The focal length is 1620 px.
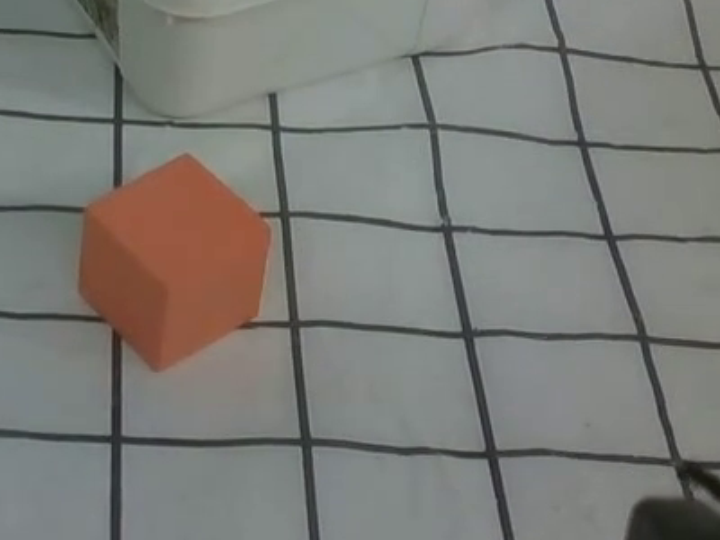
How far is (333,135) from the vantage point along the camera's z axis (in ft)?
1.651

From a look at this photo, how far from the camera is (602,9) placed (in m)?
0.573

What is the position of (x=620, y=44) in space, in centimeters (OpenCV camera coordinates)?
(8.6, -7.6, 56.1)

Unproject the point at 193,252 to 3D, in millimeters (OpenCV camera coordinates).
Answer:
(-42, -4, 410)

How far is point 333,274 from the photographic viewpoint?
0.463m

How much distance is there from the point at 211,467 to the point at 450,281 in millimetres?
98

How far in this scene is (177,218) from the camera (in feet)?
1.367

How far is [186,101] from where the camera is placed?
484 mm

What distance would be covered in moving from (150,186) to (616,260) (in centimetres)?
14.5

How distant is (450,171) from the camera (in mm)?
501

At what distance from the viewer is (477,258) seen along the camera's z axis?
478mm

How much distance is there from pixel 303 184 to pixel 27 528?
0.147 meters

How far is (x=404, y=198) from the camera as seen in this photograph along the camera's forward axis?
490 mm

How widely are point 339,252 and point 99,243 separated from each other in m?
0.081

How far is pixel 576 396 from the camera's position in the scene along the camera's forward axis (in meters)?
0.449

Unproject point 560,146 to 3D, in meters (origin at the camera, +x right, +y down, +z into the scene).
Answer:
(0.062, -0.039, 0.518)

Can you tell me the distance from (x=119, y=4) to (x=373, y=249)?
0.338ft
